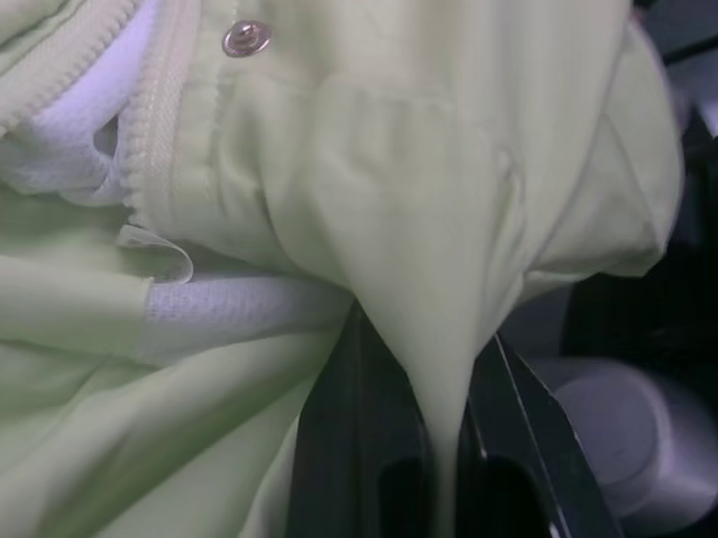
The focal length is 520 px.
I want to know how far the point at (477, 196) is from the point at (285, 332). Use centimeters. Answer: 4.1 cm
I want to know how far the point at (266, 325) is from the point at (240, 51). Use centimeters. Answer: 4.9 cm
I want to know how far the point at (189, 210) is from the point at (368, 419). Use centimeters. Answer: 4.7 cm
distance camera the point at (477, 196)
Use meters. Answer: 0.066 m
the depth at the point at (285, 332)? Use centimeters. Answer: 8.9 cm
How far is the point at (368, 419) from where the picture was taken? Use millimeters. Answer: 60 mm
